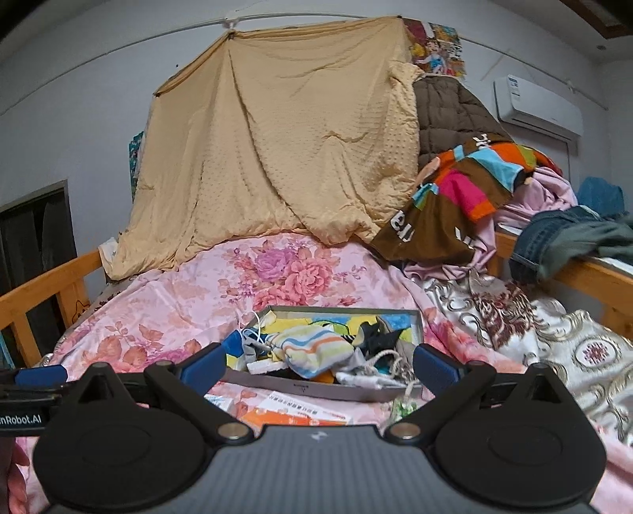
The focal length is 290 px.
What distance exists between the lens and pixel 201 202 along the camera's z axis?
953mm

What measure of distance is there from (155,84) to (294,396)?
153.5 centimetres

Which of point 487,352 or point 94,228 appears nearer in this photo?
point 487,352

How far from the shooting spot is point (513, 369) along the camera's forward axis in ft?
1.108

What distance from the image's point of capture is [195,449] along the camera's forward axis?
46mm

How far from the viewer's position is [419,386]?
366 mm

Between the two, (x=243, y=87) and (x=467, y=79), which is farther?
(x=467, y=79)

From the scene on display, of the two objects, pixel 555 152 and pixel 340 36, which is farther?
pixel 555 152

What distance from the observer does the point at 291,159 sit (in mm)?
1063

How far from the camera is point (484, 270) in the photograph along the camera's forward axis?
653 millimetres

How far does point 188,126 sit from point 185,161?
0.184 m

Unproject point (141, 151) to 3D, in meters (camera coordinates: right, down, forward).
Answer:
(-0.835, -0.576, 1.094)

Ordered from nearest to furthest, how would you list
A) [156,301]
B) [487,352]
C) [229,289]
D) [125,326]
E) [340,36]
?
[487,352] → [125,326] → [156,301] → [229,289] → [340,36]

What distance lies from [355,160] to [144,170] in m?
0.909

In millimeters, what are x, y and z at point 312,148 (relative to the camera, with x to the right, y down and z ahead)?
(-32, -507, 1099)

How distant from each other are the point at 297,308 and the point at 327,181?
58.4cm

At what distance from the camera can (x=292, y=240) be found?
910 millimetres

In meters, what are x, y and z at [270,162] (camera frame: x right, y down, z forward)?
(-0.185, -0.420, 1.032)

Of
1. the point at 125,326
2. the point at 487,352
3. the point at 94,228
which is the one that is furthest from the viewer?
the point at 94,228

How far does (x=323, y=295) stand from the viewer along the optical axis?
76.8cm

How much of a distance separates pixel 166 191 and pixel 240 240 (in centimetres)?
46.5

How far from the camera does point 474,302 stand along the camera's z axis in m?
0.532

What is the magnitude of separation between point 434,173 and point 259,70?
0.920 m
